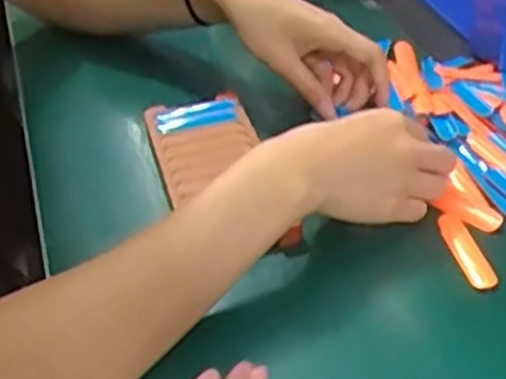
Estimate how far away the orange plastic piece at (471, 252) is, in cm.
47.3
